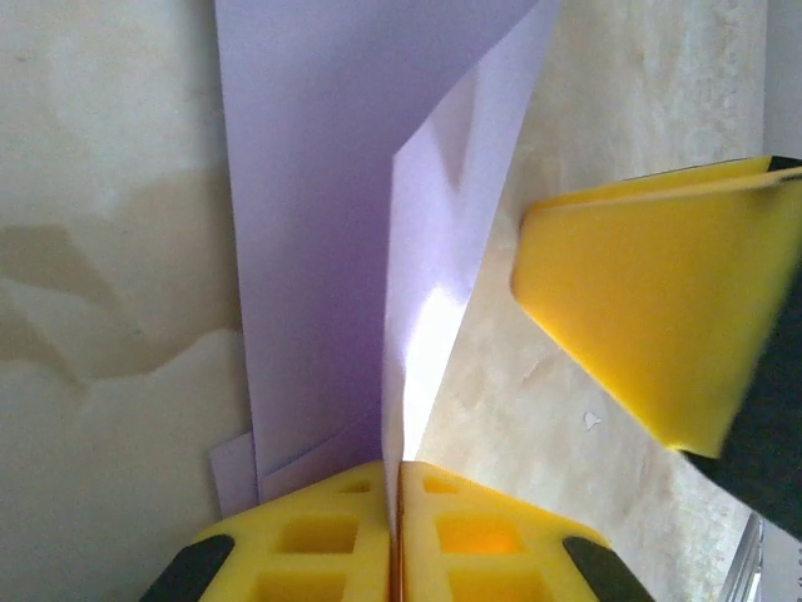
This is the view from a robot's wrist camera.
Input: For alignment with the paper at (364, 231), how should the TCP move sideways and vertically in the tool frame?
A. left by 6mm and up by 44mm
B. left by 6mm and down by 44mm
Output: A. left by 6mm and up by 44mm
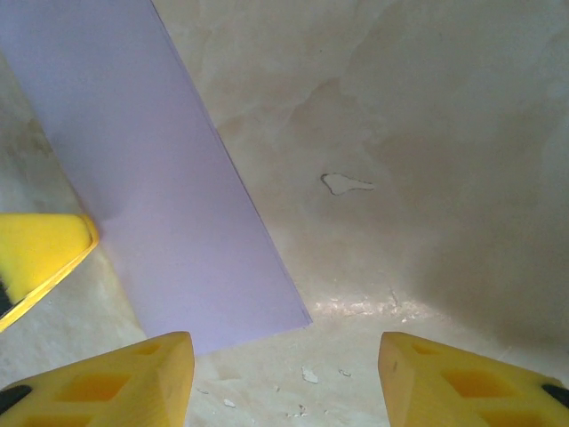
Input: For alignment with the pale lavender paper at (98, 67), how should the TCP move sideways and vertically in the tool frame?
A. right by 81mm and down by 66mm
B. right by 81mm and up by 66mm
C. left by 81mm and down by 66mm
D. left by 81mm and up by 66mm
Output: D. left by 81mm and up by 66mm
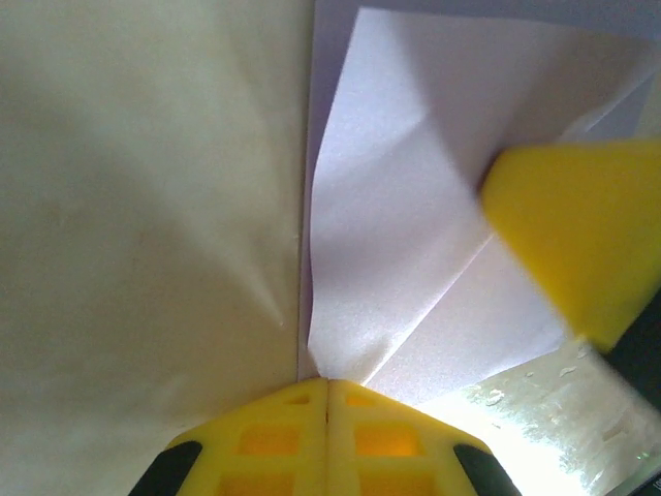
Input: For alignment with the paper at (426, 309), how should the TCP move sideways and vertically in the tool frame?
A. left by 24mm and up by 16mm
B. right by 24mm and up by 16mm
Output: B. right by 24mm and up by 16mm
